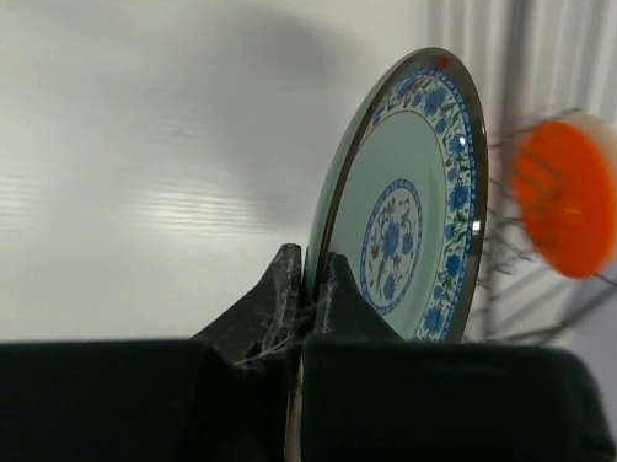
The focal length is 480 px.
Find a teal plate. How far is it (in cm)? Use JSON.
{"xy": [404, 189], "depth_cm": 19.5}
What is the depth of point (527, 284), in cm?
65.0
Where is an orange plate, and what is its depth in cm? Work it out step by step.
Pixel: (563, 183)
Endpoints: (538, 127), (598, 270)
Span in pixels = √((598 − 538)² + (270 − 127)²) = 155 px
Physical span ≈ 14.0 cm
Distance from the camera = focal length × physical span / span in pixels = 480 × 14.0 / 155 = 43.4 cm
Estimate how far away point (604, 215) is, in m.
0.395
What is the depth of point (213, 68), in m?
0.296
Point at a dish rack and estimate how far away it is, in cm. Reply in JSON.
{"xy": [572, 9], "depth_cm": 46.1}
